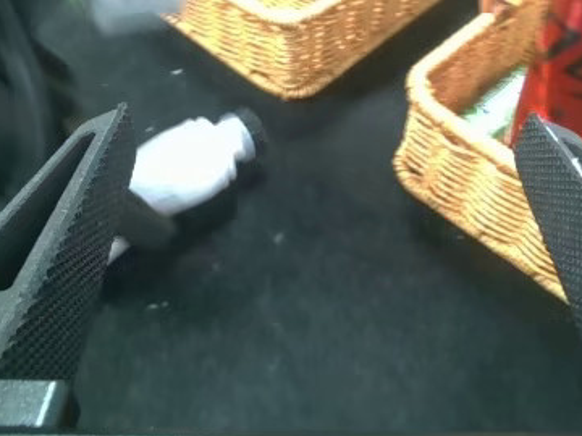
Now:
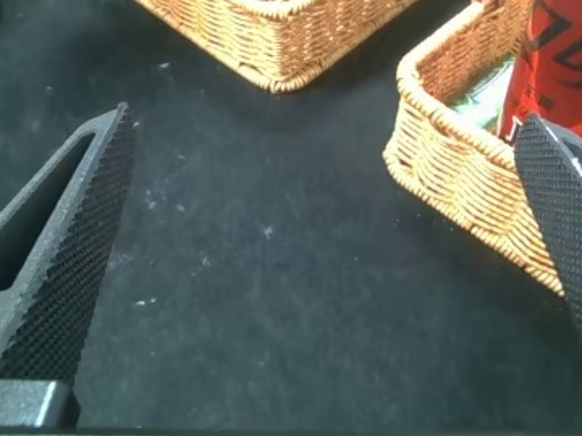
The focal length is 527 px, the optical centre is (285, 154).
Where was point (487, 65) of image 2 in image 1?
[496, 75]
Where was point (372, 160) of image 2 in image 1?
[381, 168]
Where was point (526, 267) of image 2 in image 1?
[534, 276]
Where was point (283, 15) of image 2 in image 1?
[295, 24]
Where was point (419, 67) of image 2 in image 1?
[429, 76]
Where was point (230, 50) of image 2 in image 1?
[242, 58]
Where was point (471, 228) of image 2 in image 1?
[480, 237]
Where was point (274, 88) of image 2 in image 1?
[285, 95]
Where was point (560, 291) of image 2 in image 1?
[565, 298]
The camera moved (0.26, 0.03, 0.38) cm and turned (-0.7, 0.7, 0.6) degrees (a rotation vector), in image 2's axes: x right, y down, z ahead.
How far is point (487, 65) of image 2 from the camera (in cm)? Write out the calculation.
In image 1: (496, 75)
Lens distortion: small
Corrected for the turn = (496, 75) rotated by (0.7, -0.7, -0.6) degrees = (488, 67)
Shift in y = 67 − 65 = 2 px, too small to triangulate
Depth by eye ≈ 34.0 cm
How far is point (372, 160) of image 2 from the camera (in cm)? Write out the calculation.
In image 1: (381, 168)
Lens distortion: small
Corrected for the turn = (381, 168) rotated by (0.7, -0.7, -0.6) degrees = (374, 161)
Shift in x = 374 − 372 = 2 px, too small to triangulate
Depth by eye ≈ 31.6 cm
